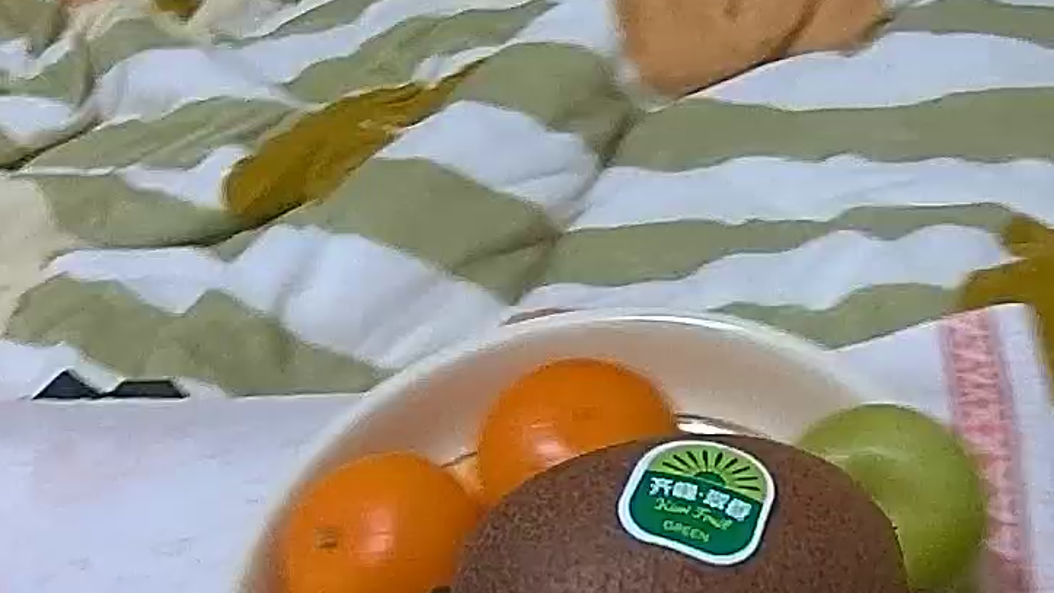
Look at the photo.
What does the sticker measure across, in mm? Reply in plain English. Around 17 mm, I'd say.
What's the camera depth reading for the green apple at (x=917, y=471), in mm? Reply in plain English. Somewhere near 230 mm.
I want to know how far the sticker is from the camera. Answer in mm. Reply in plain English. Around 125 mm.
